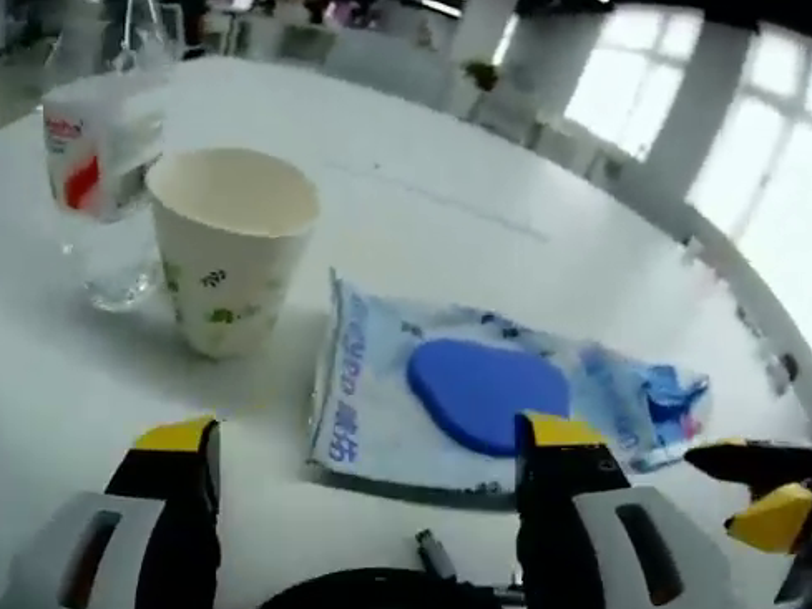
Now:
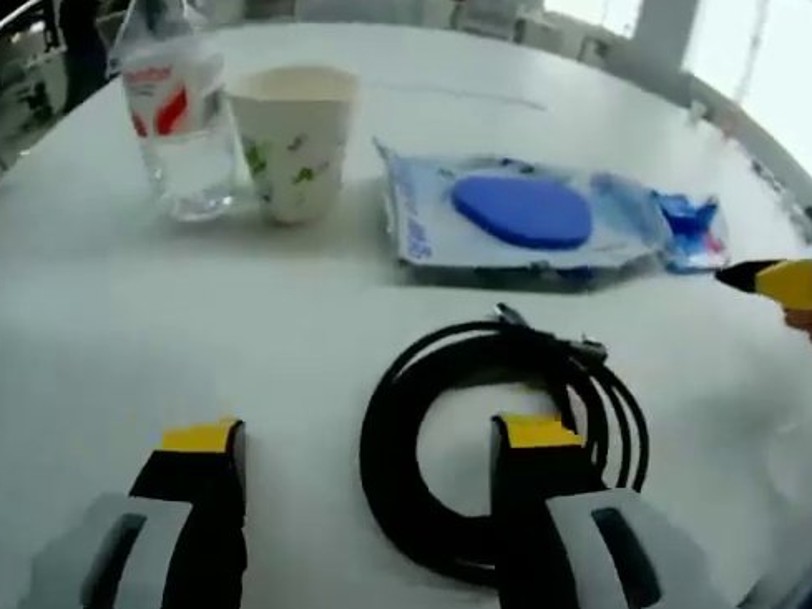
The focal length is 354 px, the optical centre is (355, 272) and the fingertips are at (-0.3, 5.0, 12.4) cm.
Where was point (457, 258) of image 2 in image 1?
[387, 465]
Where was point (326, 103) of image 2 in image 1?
[257, 239]
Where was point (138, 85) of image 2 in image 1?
[52, 136]
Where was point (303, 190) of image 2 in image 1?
[220, 329]
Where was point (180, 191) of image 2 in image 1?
[90, 272]
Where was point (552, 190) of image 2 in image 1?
[531, 366]
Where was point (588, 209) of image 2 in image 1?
[568, 396]
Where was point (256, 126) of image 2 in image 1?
[168, 241]
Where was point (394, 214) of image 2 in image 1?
[324, 392]
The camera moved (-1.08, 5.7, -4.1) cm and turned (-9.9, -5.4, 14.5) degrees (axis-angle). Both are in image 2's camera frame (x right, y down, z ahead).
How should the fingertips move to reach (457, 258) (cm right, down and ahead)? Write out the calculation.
Match in image 1: (387, 465)
Lens distortion: too large to triangulate
Estimated depth ≈ 18.2 cm
Right of the camera ≈ 5.4 cm
Down from the camera ≈ -0.7 cm
Offset = (right, down, depth) − fingertips = (5.4, -0.7, 18.2) − (-0.3, 5.0, 12.4) = (5.7, -5.7, 5.8) cm
Is that point where the fingertips would close? no
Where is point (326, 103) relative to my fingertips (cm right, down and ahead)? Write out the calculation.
Match in image 1: (257, 239)
Lens distortion: too large to triangulate
Estimated depth ≈ 15.4 cm
Right of the camera ≈ -1.4 cm
Down from the camera ≈ -8.0 cm
Offset = (right, down, depth) − fingertips = (-1.4, -8.0, 15.4) − (-0.3, 5.0, 12.4) = (-1.1, -13.0, 3.0) cm
Is that point where the fingertips would close? no
